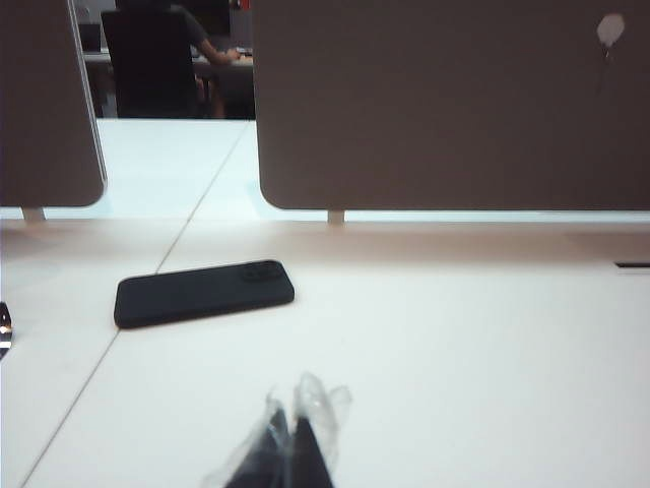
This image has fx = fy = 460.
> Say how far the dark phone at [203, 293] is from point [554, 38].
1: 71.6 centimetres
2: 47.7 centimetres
2
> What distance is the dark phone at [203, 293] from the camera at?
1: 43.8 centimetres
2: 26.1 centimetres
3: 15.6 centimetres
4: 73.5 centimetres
1
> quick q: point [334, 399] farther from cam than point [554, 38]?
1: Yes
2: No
2
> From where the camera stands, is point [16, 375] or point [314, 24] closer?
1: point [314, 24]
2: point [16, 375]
2
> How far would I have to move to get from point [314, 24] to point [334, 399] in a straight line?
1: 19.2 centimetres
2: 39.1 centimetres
2
